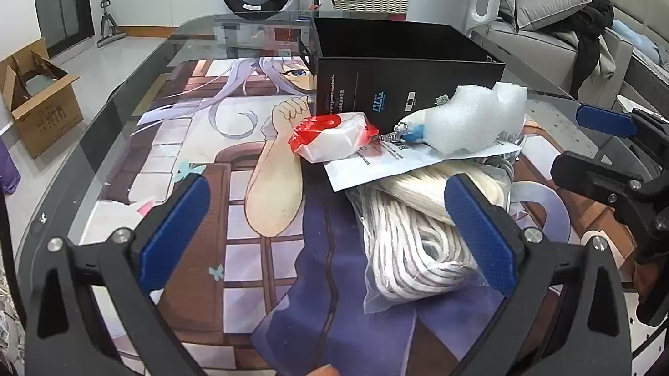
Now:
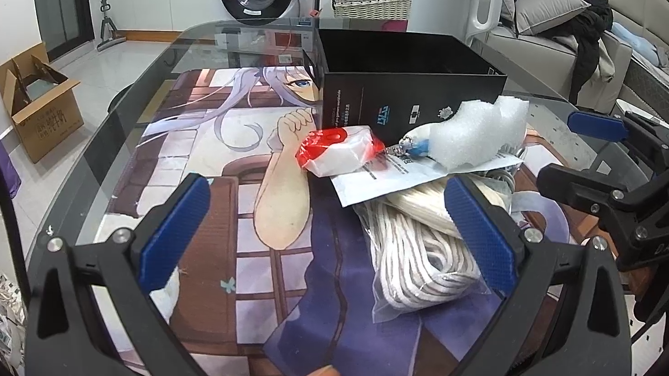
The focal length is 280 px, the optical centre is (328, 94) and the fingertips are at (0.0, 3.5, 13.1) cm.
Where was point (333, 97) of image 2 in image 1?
[327, 83]
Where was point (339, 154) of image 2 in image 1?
[332, 139]
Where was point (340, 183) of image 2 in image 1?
[333, 169]
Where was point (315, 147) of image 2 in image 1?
[307, 132]
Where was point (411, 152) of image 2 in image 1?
[406, 138]
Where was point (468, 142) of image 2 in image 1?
[465, 127]
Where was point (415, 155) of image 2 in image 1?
[411, 142]
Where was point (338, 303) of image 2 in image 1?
[329, 293]
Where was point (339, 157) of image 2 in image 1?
[332, 142]
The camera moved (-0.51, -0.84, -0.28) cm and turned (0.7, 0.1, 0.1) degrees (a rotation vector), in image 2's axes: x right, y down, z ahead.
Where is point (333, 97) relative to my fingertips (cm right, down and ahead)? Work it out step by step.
In image 1: (327, 83)
Lens distortion: small
With the camera's turn undone = (327, 83) rotated by (-0.7, -0.1, -0.1) degrees = (326, 86)
Parallax in y = 86 - 97 = -11 px
Pixels from centre = 86 - 94 = -8 px
Depth = (focal length × move down - pixels from centre × move ahead) / parallax = (280 × (-0.84) - (-8) × (-0.28)) / (-11) = (-235.2 - 2.24) / (-11) = -237.44 / (-11) = 21.6 cm
Right of the camera = (x - centre x) × depth / focal length = (333 - 328) × 21.6 / 280 = 0.4 cm
Down from the camera = (y - centre y) × depth / focal length = (97 - 94) × 21.6 / 280 = 0.2 cm
Offset = (right, down, depth) - fingertips = (0.4, 0.2, 21.6) - (0.0, 3.5, 13.1) = (0.4, -3.3, 8.5) cm
Would closing now pinch that exact spot? no
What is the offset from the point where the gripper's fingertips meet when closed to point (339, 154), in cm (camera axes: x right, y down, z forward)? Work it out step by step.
In image 1: (332, 139)
Lens distortion: too large to triangulate
Depth by eye ≈ 18.6 cm
Right of the camera = (x - centre x) × depth / focal length = (339 - 328) × 18.6 / 280 = 0.7 cm
Down from the camera = (y - centre y) × depth / focal length = (154 - 94) × 18.6 / 280 = 4.0 cm
Offset = (right, down, depth) - fingertips = (0.7, 4.0, 18.6) - (0.0, 3.5, 13.1) = (0.7, 0.5, 5.5) cm
Would closing now pinch that exact spot? no
